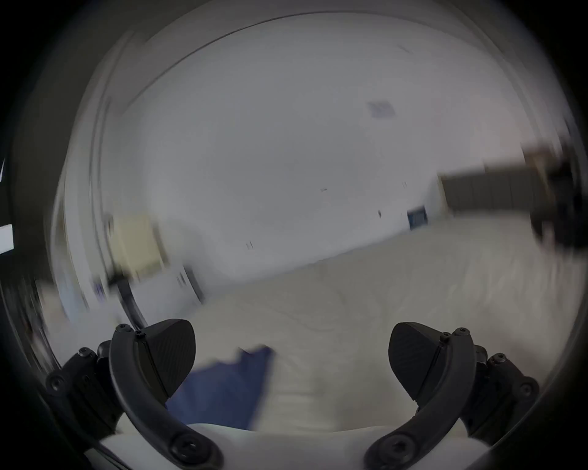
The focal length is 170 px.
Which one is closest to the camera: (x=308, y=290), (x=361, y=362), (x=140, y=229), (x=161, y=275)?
(x=361, y=362)

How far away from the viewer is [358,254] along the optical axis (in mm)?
984

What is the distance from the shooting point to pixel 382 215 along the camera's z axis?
1.14m

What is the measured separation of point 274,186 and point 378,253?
81.6 cm

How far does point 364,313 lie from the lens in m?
0.47

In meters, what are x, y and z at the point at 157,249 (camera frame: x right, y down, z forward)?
(-1.176, 0.117, 1.206)

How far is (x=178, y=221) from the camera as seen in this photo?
134.8 centimetres

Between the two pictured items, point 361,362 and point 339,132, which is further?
point 339,132

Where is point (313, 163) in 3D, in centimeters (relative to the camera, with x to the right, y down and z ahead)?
(13.1, -50.5, 113.9)

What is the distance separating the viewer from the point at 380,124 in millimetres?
1022

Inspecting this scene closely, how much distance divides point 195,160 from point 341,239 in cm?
134.6

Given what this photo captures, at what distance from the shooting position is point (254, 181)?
3.965ft

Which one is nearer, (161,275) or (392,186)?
(161,275)

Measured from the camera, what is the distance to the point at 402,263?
663 millimetres

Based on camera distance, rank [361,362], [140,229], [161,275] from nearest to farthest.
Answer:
1. [361,362]
2. [161,275]
3. [140,229]

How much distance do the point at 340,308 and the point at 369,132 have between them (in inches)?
46.49

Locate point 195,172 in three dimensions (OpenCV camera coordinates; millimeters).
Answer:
(-826, -536, 1250)

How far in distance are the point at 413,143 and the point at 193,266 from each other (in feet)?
6.92

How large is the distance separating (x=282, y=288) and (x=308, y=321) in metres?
0.35

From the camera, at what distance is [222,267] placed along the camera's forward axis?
135.5cm

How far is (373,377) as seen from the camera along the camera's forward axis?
250mm

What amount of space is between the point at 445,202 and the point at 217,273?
1974mm

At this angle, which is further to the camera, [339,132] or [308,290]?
[339,132]
